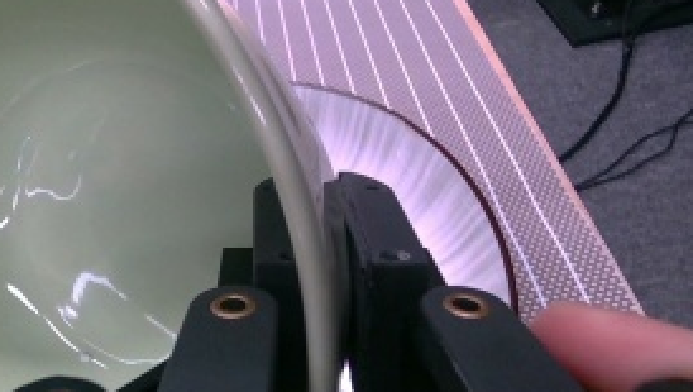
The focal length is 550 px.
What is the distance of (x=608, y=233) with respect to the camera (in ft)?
3.235

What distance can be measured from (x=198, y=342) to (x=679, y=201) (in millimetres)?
1109

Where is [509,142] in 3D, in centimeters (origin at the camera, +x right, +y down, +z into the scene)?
(6.4, -2.1, 23.0)

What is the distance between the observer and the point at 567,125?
1.146 metres

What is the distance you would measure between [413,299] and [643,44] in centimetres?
138.9

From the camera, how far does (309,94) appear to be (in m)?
0.212

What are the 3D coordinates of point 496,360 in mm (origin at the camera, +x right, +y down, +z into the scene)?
(16, 18, 63)

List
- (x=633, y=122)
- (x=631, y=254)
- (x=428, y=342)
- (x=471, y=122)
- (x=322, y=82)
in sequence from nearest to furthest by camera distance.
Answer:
(x=428, y=342), (x=471, y=122), (x=322, y=82), (x=631, y=254), (x=633, y=122)

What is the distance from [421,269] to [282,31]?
0.241 m

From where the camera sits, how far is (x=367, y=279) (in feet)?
0.249

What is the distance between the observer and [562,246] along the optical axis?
0.650 feet

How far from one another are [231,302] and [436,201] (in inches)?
4.83

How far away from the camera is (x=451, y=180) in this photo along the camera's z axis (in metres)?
0.182

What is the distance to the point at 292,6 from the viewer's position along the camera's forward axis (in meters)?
0.306

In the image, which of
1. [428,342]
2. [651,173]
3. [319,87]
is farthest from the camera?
[651,173]

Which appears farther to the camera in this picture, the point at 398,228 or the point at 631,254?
the point at 631,254

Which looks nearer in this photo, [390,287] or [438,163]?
[390,287]

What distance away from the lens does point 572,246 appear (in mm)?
198

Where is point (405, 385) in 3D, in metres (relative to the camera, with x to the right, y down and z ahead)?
(0.008, 0.026, 0.077)

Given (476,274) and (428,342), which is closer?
(428,342)

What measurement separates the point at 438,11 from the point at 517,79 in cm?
101.2

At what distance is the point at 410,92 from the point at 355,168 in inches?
2.49

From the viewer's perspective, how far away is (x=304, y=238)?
0.241 ft
